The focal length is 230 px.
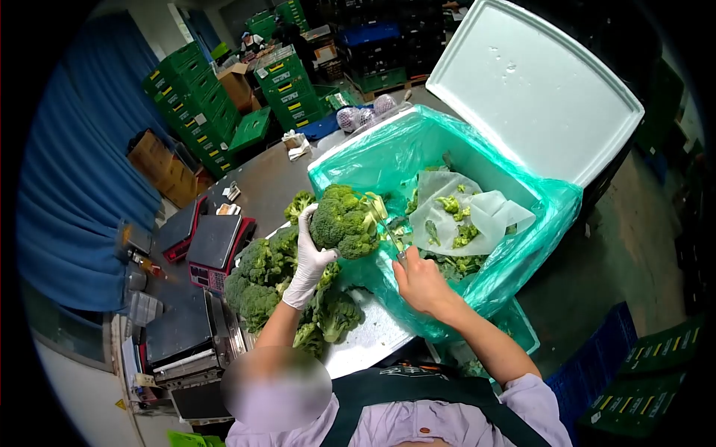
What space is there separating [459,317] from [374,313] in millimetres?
346

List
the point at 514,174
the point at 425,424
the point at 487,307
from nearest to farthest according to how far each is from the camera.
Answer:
the point at 425,424 < the point at 487,307 < the point at 514,174

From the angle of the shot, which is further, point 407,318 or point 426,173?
point 426,173

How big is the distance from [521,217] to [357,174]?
42.3cm

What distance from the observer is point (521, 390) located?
214 mm

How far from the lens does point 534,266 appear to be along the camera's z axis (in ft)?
1.182

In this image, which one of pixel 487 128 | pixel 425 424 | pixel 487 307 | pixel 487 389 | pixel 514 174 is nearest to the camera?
pixel 425 424

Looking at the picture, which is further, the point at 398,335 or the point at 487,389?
the point at 398,335

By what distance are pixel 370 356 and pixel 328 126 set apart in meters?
1.018

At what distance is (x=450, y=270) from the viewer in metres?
0.489

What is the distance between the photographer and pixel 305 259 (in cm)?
38.9

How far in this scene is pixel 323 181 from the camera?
586mm

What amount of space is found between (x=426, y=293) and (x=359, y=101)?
233.2 cm

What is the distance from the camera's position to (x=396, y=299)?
1.352 feet

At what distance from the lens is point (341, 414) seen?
0.225 m

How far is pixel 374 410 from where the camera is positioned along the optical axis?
229 mm

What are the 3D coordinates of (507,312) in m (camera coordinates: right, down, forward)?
(0.774, 0.456, 1.024)

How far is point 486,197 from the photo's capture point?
0.447 m

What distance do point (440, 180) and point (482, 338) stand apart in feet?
1.440

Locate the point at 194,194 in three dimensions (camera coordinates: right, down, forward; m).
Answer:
(-1.556, -0.317, 1.634)

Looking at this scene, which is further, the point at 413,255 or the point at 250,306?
the point at 250,306

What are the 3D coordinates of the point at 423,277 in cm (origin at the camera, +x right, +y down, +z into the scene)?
(8.4, 7.0, 32.3)

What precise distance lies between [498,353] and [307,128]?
3.896 feet
